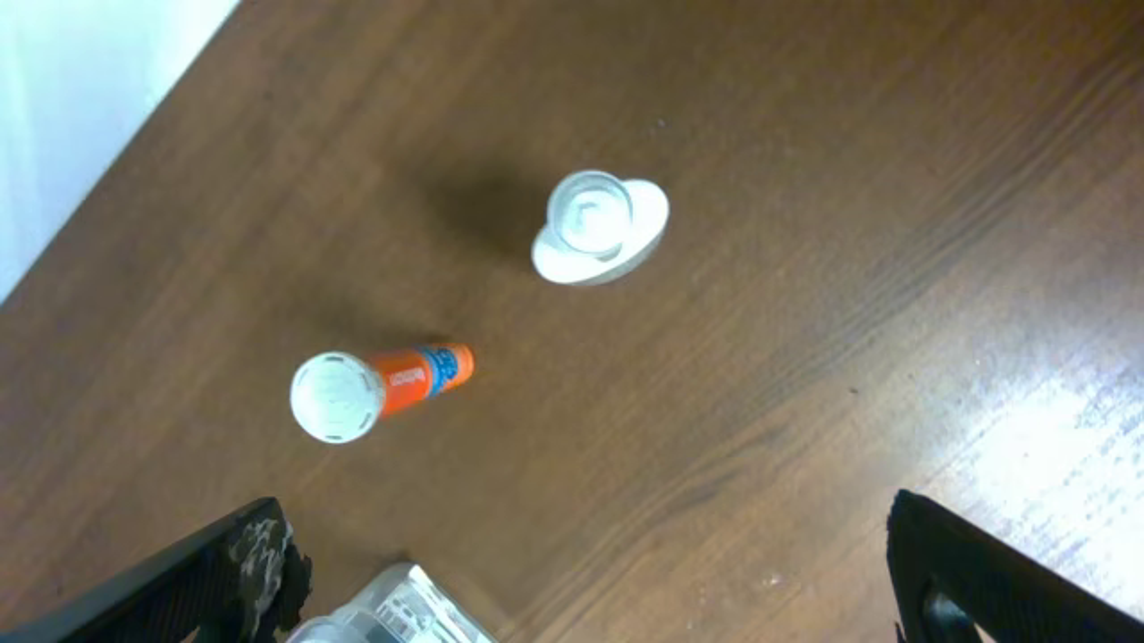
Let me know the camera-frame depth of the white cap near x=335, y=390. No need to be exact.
Depth: 218 mm.
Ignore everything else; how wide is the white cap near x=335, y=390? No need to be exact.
It's about 35 mm across.
